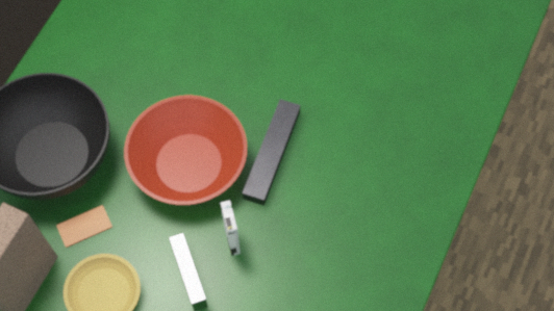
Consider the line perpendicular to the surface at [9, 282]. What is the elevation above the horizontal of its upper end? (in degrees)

0

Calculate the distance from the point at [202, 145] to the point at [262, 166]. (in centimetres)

9.0

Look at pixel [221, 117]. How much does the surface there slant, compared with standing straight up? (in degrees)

35

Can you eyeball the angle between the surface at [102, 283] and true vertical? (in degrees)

90

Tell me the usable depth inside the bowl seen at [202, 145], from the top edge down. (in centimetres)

4.0

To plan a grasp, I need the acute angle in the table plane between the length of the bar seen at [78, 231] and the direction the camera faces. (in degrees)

64

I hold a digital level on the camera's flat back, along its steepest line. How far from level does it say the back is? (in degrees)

27

